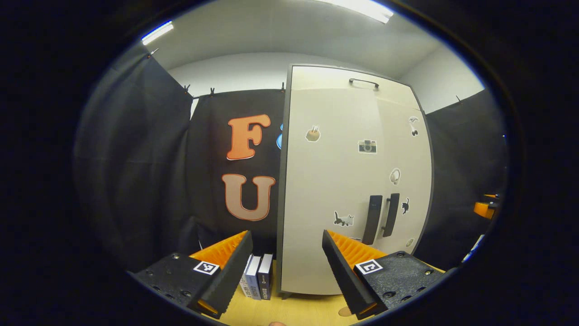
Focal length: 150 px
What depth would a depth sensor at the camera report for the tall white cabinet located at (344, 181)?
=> Seen from the camera, the tall white cabinet located at (344, 181) lies at a depth of 36.1 centimetres.
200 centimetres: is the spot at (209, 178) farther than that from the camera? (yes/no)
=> No.
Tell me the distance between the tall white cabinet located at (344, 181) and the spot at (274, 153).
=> A straight line from the tall white cabinet located at (344, 181) to the spot at (274, 153) would be 52.6 centimetres long.
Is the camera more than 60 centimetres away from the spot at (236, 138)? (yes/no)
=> Yes.
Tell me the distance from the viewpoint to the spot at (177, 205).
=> Looking through the camera, the spot at (177, 205) is about 61.7 centimetres away.
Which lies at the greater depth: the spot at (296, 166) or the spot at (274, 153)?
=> Ranking the spot at (296, 166) and the spot at (274, 153) by depth, the farther comes out as the spot at (274, 153).
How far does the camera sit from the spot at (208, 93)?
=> The z-distance from the camera to the spot at (208, 93) is 93.1 centimetres.
